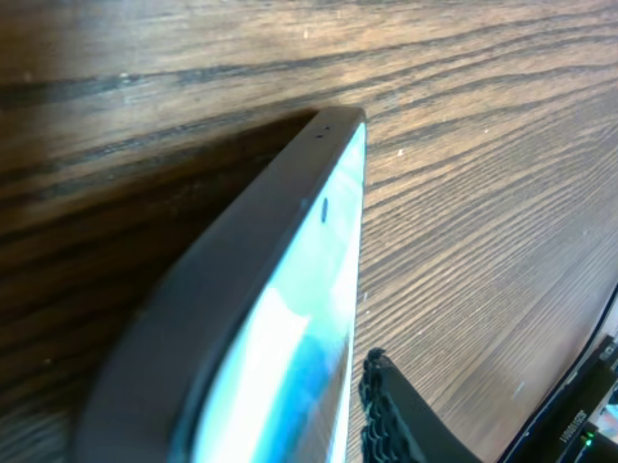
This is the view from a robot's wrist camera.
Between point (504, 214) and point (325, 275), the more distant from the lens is point (504, 214).
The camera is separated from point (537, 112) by 15 centimeters.
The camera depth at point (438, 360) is 18 centimeters.
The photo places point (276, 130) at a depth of 8 centimeters.
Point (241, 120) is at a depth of 7 centimeters.
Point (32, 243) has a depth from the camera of 6 centimeters.
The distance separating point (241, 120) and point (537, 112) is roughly 12 centimeters.
